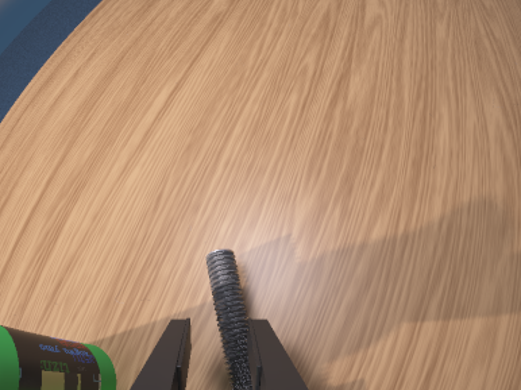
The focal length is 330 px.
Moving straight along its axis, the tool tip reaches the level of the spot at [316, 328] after 1.4 cm.
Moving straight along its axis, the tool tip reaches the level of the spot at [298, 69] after 11.5 cm.
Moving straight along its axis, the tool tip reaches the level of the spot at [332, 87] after 9.4 cm.
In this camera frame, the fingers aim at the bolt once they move down.
